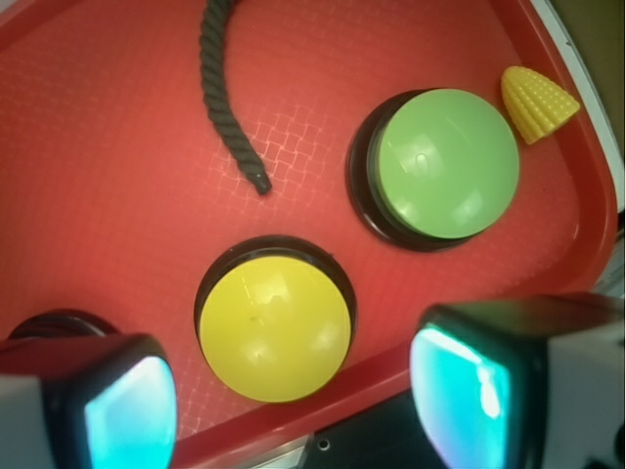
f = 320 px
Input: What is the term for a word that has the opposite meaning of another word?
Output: Such a word is called an antonym.
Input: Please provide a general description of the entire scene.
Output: The photo looks down on a red tray that holds round push buttons with dark bases, one topped in green and another in yellow. A dark rope and a small yellow piece resembling part of a toy corn cob also lie on the tray. Two gripper fingers with glowing blue-green pads are visible along the lower edge of the view.
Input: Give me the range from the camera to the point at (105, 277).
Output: The point at (105, 277) sits about 0.176 m away.
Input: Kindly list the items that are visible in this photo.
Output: The visible items are a red tray, a green button, a yellow button, a partly hidden dark round object, a dark rope, a yellow corn-like piece and two gripper fingers.
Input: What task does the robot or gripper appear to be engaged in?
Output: The gripper appears to be positioned with its jaws open above the objects, possibly in preparation for pressing or grasping one of them.
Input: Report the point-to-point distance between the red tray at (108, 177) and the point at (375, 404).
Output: I get 0.190 m.
